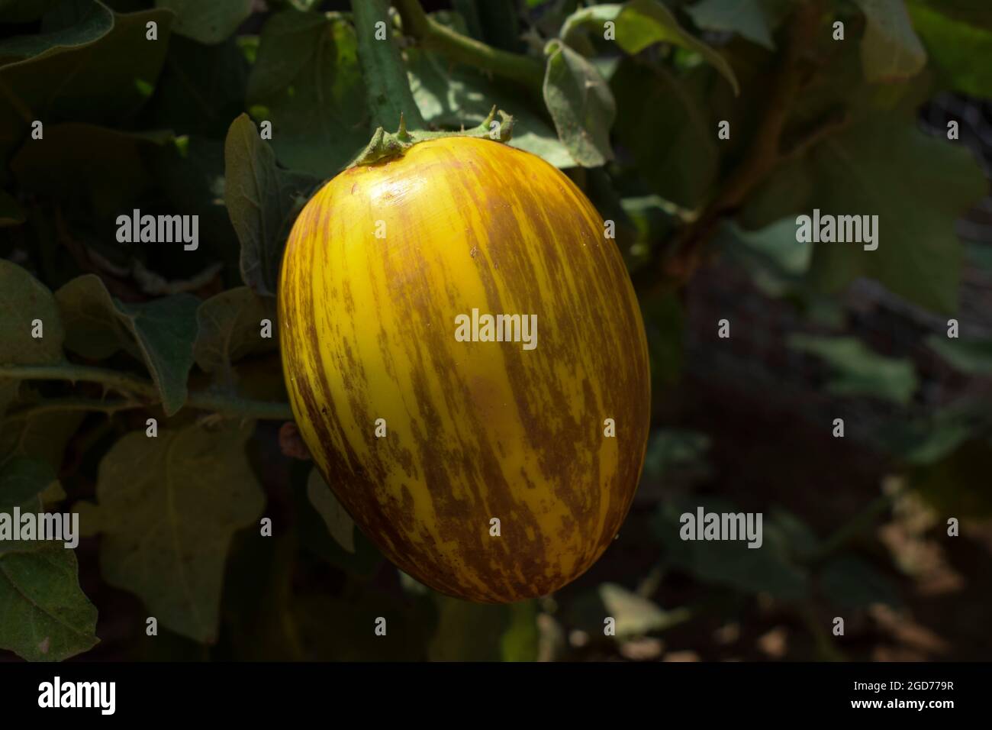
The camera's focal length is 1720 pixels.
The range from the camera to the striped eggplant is 0.424m.
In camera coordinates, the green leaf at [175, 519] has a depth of 0.529m.
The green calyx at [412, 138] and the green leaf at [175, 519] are 0.150m apart.
